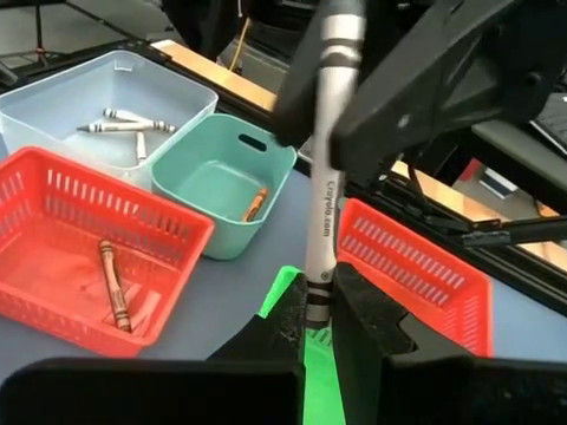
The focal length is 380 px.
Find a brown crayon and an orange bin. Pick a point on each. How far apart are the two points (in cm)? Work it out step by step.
Brown crayon: pixel (106, 248), depth ~ 29.5 cm
Orange bin: pixel (5, 240), depth ~ 27.7 cm
Gap in the image plane ~ 6.8 cm
Depth gap = 29.5 - 27.7 = 1.8 cm
Straight-line distance = sqrt(gap in the image plane**2 + depth gap**2) = sqrt(6.8**2 + 1.8**2) = 7.0 cm
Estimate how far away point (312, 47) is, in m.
0.10
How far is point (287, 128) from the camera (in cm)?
9.8
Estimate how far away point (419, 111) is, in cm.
9.9
